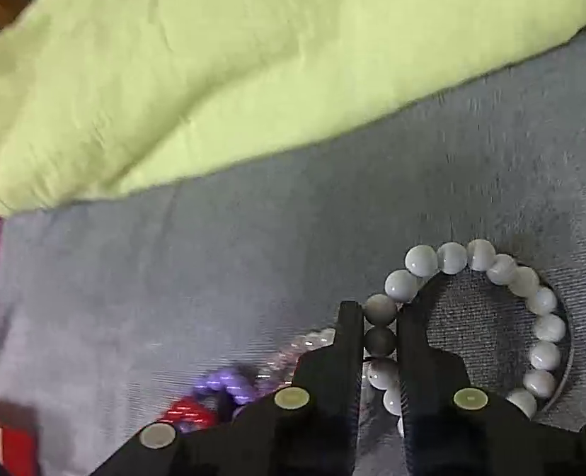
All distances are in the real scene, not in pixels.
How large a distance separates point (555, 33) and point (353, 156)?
11.0 cm

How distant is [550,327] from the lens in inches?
4.62

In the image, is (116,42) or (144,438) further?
(116,42)

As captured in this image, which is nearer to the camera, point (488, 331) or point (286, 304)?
point (488, 331)

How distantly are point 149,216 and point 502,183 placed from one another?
222 mm

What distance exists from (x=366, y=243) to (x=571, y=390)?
0.10 m

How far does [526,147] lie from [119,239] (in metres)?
0.27

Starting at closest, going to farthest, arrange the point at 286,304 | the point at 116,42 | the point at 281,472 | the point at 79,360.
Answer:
the point at 281,472 → the point at 286,304 → the point at 116,42 → the point at 79,360

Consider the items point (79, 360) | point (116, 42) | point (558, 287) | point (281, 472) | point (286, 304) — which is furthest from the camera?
point (79, 360)

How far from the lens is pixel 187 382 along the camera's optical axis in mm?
206

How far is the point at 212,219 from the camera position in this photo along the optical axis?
24.3 cm

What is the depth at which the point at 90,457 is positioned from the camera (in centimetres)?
23.4

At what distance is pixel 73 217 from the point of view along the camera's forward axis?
352mm

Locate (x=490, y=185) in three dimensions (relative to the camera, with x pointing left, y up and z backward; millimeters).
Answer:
(-75, 19, -153)

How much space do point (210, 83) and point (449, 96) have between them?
5.01 inches

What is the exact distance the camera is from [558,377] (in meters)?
0.11

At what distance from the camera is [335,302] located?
0.574 ft

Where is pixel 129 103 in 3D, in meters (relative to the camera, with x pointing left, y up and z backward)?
(0.101, 0.078, -0.241)

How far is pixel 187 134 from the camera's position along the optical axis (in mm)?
255

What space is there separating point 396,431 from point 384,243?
74 mm

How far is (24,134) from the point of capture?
0.909 ft

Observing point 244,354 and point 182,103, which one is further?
point 182,103

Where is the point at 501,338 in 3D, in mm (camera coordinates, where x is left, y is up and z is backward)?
(-68, -35, -130)
